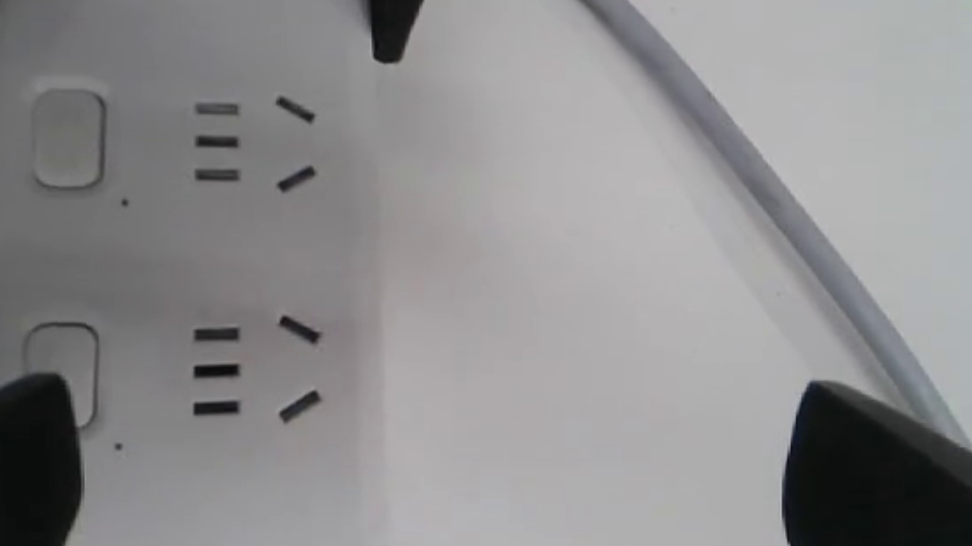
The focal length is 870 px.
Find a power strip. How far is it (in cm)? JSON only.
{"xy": [171, 185], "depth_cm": 15.9}
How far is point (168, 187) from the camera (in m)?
0.159
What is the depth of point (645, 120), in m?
0.217
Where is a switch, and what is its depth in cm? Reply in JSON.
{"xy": [69, 118], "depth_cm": 15.8}
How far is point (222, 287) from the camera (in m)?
0.158
